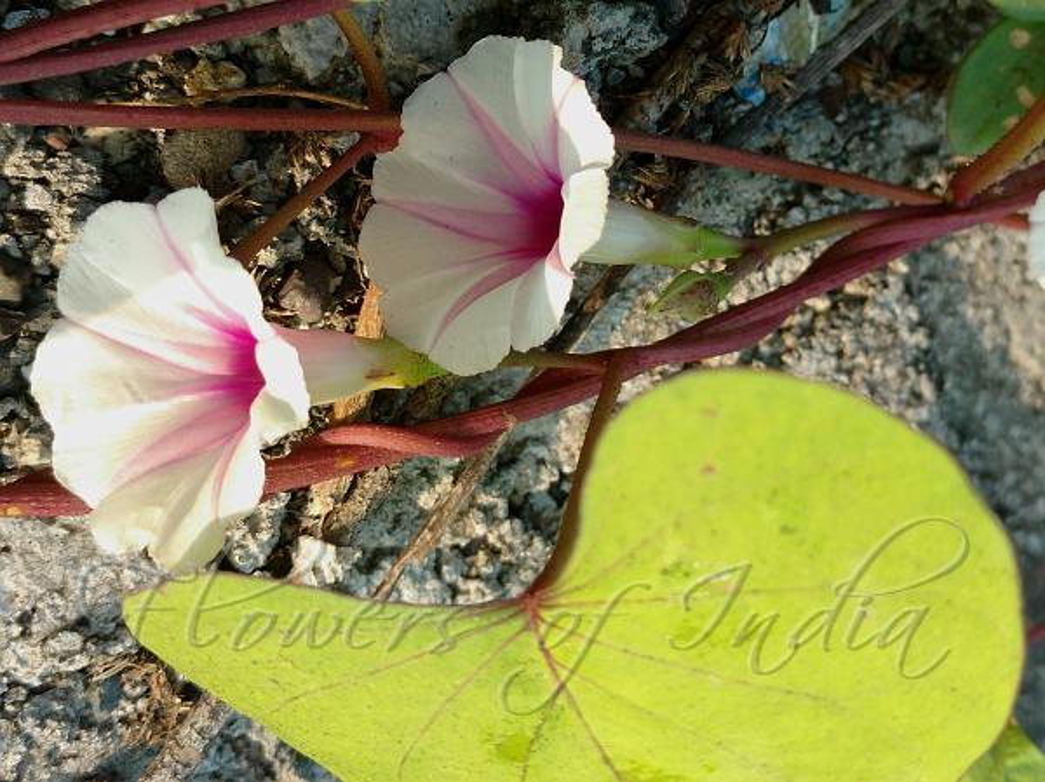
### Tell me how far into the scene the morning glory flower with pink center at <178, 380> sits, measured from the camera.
About 22.2 cm.

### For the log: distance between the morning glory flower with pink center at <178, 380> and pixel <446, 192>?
About 3.8 cm.

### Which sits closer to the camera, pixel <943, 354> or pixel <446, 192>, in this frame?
Pixel <446, 192>.

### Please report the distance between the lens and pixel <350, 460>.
About 24.2 cm.

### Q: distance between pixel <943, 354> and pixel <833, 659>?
About 10.8 cm.

